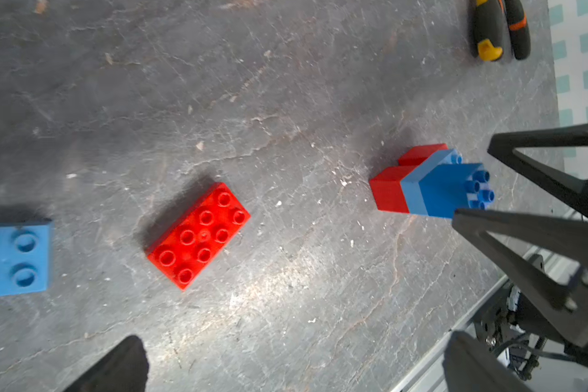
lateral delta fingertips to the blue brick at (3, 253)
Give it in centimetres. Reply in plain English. The TCP must translate sideways to align with the blue brick at (3, 253), by 14 cm left.
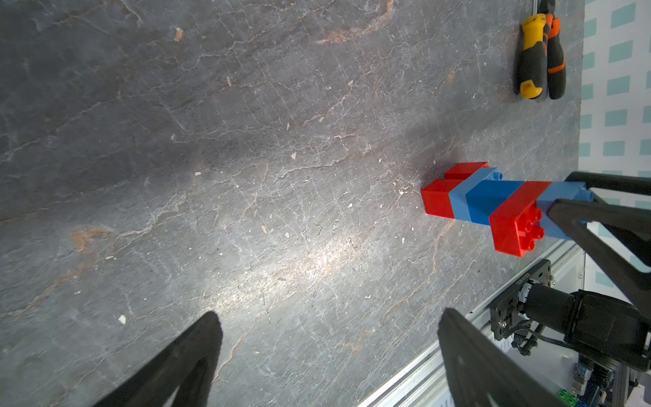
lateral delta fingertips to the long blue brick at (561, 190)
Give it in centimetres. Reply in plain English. The TCP must translate sideways to align with the long blue brick at (561, 190), by 19 cm right.
